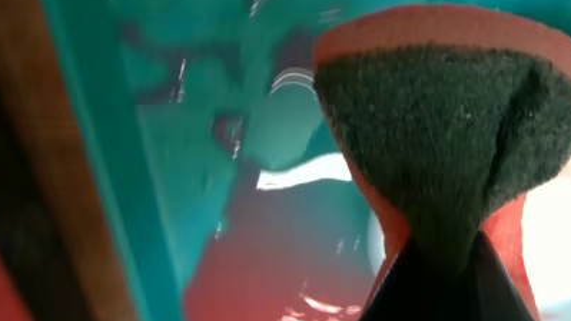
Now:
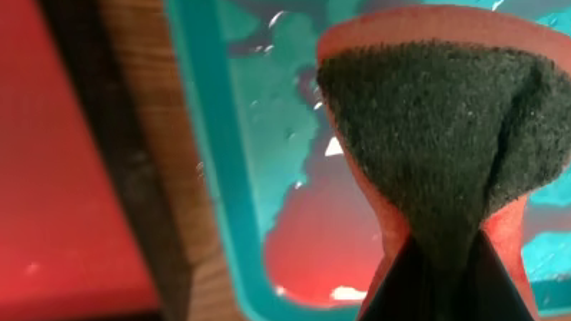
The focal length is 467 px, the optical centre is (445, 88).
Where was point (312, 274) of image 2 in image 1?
out of view
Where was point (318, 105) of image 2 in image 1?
[235, 148]
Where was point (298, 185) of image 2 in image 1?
[217, 234]
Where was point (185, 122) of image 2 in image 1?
[88, 174]
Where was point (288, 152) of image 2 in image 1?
[205, 198]
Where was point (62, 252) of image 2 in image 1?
out of view
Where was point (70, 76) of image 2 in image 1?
out of view
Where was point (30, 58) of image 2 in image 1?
out of view
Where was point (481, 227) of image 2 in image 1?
on the gripper
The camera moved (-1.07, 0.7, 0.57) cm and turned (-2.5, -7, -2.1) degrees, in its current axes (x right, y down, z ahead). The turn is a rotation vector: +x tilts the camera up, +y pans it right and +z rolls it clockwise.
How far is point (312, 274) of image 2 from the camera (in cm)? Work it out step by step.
In image 1: out of view, so can't triangulate
Depth ≈ 25.9 cm
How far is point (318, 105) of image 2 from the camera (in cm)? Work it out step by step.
In image 1: (235, 148)
Lens distortion: small
Without the rotation = (235, 148) rotated by (2.5, 7, 2.1) degrees = (299, 119)
Disparity in x = 299 − 318 = -19 px
Pixels from centre = 299 − 445 = -146 px
Depth = (focal length × move right − pixels from centre × move ahead) ÷ disparity = (467 × (-1.07) − (-146) × 0.57) ÷ (-19) = (-499.69 − (-83.22)) ÷ (-19) = -416.47 ÷ (-19) = 21.9 cm
